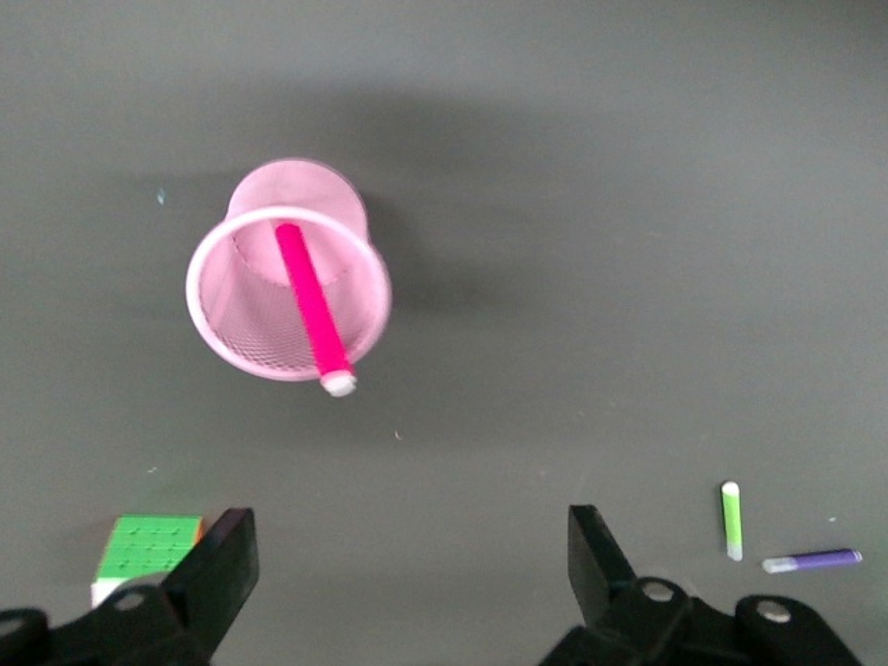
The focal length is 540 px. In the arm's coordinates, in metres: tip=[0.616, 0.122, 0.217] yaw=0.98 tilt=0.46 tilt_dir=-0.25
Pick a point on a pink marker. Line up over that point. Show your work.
Pink marker: pixel (335, 368)
Where the gripper would land: (374, 267)
Error right in the image: about -0.025 m
Error up in the image: about -0.005 m
Image right, in the arm's axes = (cos(yaw), sin(yaw)) = (cos(0.98), sin(0.98)) = (0.557, 0.830)
Image up, in the arm's axes = (-sin(yaw), cos(yaw)) = (-0.830, 0.557)
Move = error right * image right + error up * image up = -0.025 * (0.557, 0.830) + (-0.005) * (-0.830, 0.557) = (-0.010, -0.024) m
Goal = tip + move = (0.616, 0.122) + (-0.010, -0.024) = (0.606, 0.098) m
Length of the move = sqrt((-0.010)^2 + (-0.024)^2) = 0.026 m
Lined up to begin with (within 0.02 m)? 0.026 >= 0.02, so no
